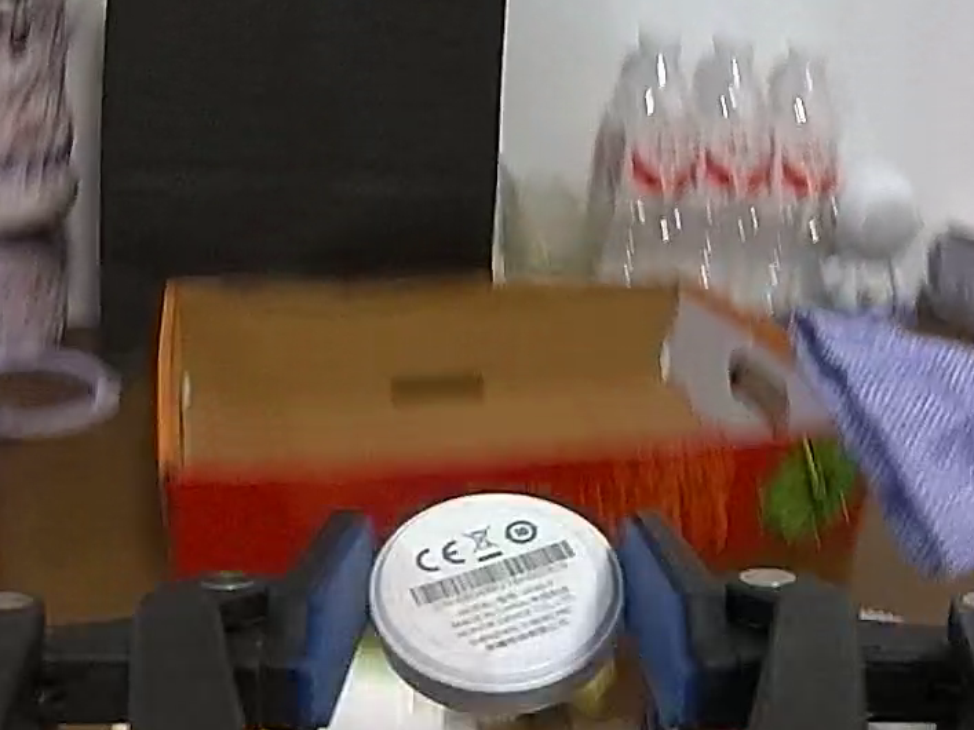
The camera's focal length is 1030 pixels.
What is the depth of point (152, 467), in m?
0.525
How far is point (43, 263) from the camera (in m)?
0.648
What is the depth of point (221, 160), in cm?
62.8
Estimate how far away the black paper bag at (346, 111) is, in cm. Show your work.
Physical size ≈ 25.2 cm
Endpoints: (103, 103), (499, 117)
Apparent size = sqrt((499 - 103)^2 + (117 - 103)^2) = 396 px
Depth = focal length * physical size / apparent size = 1030 * 25.2 / 396 = 65.5 cm
